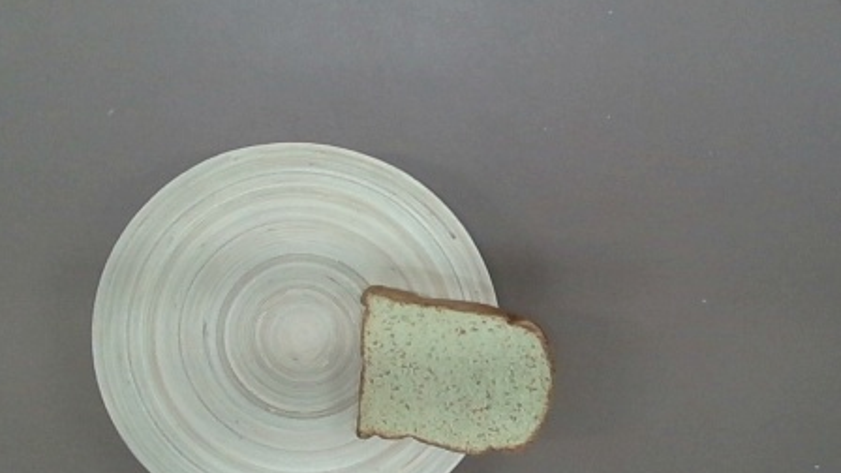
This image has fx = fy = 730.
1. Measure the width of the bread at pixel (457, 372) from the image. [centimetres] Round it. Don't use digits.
fourteen centimetres
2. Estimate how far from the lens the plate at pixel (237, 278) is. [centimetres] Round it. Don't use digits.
fifty-four centimetres
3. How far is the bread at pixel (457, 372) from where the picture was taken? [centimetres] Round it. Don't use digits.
fifty-two centimetres
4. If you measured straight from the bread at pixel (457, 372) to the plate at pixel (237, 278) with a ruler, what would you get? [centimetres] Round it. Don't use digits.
eighteen centimetres
